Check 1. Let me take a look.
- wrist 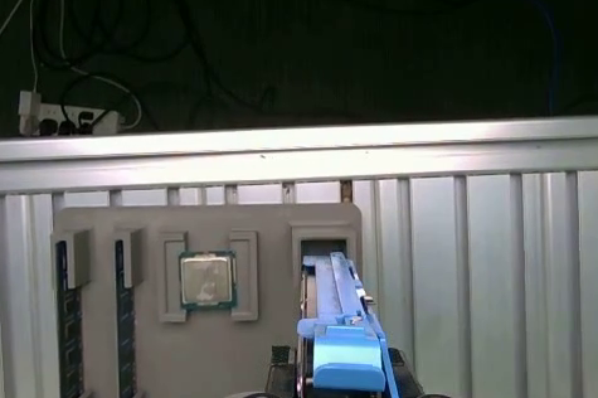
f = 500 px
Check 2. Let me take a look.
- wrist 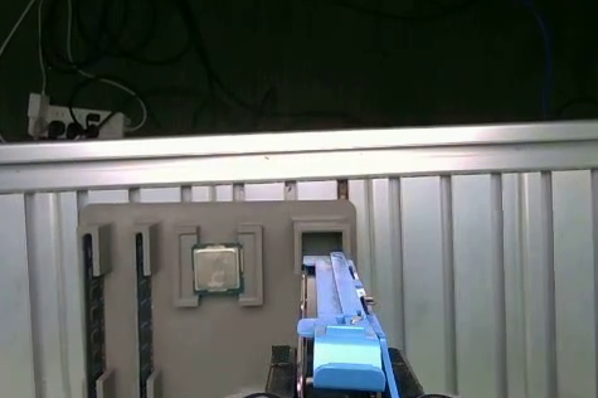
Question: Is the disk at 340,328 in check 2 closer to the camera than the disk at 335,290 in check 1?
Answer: yes

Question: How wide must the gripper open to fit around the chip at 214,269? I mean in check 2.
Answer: around 3.8 cm

